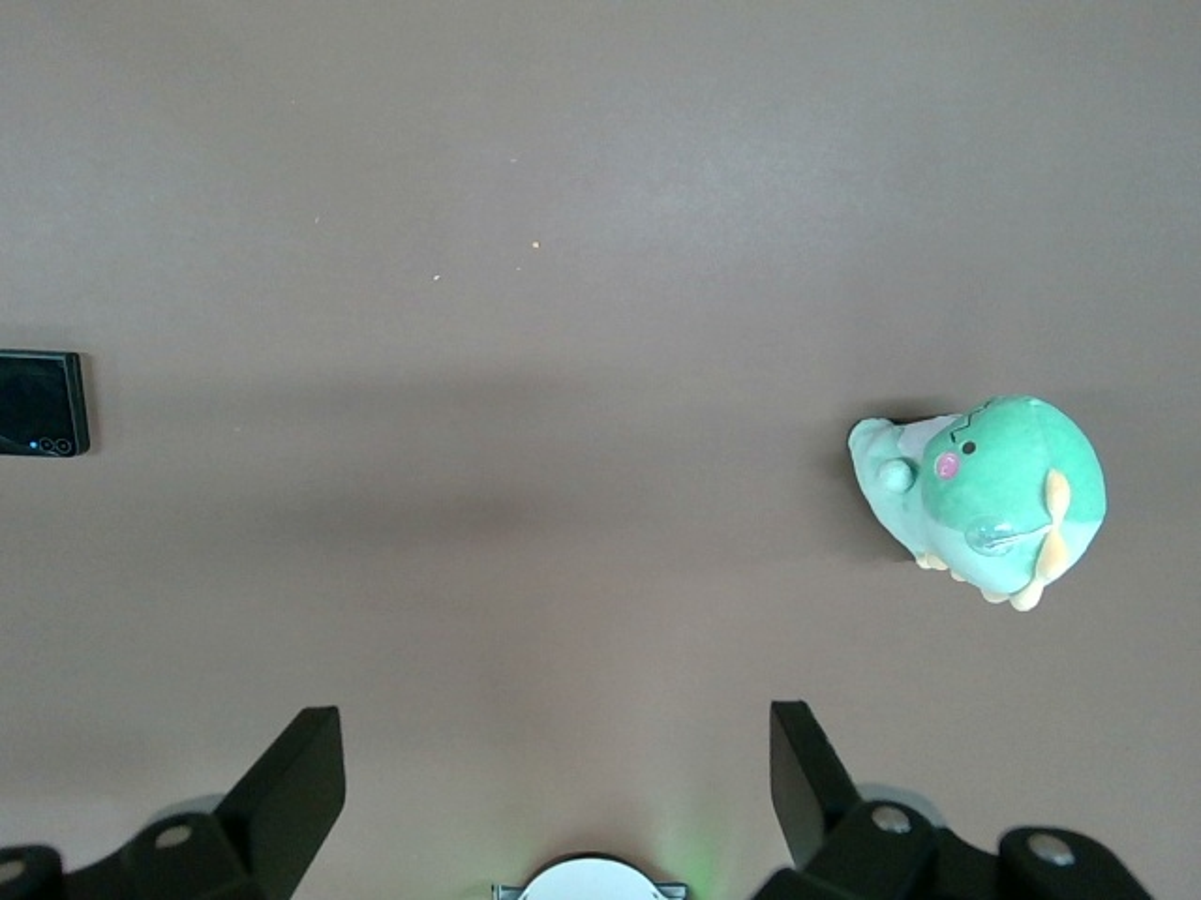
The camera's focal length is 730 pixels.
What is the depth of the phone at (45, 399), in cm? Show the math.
Physical size ≈ 8.4 cm
Opposite edges: (45, 351), (45, 456)
Size in the image = 456 − 351 = 105 px
Depth = focal length × physical size ÷ size in the image = 730 × 8.4 ÷ 105 = 58.4 cm
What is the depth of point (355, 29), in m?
0.514
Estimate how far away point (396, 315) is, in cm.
56.4
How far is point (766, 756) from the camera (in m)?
0.665
